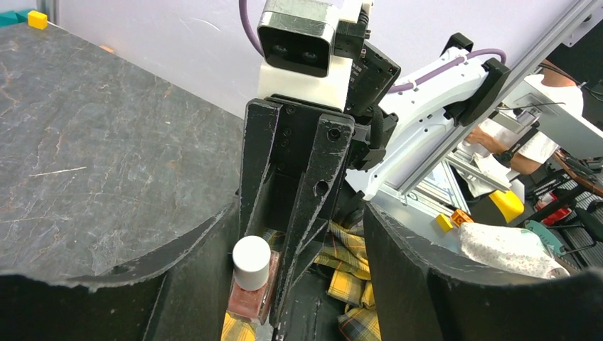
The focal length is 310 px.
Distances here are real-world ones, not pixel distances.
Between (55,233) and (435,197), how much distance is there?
972 mm

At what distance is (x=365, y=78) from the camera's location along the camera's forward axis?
0.25 metres

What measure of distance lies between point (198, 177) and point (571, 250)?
4467mm

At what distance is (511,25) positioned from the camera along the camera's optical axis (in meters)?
0.64

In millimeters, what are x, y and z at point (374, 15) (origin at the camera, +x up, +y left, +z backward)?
(335, -146, -658)

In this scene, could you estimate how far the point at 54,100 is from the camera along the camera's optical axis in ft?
1.82

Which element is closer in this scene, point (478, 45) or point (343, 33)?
point (343, 33)

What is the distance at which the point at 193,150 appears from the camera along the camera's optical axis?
2.078ft

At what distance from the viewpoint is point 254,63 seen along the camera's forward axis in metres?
0.75

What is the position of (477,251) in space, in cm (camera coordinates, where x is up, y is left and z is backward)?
(-19.8, -41.9, -74.7)

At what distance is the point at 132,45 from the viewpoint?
0.76m

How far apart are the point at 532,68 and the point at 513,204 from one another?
2499 millimetres

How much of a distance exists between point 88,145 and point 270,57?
1.594 ft

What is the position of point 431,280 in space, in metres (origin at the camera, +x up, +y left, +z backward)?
(-0.025, -0.028, -0.069)

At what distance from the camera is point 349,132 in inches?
7.14

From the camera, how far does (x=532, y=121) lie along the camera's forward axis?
90.0 cm

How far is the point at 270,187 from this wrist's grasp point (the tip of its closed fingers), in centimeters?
6.2

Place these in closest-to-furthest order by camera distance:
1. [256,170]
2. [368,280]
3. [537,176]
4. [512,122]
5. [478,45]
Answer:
[256,170]
[368,280]
[478,45]
[512,122]
[537,176]

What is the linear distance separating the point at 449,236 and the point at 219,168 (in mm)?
658

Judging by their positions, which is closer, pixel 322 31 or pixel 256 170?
pixel 322 31

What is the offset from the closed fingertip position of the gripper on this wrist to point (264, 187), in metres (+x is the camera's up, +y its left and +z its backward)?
(0.009, 0.024, -0.039)

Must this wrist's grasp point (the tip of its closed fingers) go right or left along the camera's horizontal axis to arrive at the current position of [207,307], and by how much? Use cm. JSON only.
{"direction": "left", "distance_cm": 2.9}

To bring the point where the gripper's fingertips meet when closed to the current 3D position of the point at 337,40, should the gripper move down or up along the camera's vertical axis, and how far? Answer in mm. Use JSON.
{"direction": "up", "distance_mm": 94}

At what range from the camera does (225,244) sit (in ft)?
0.38

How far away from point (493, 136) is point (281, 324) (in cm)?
121.9

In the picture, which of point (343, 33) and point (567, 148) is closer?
point (343, 33)

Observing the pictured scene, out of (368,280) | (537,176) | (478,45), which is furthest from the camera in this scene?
(537,176)
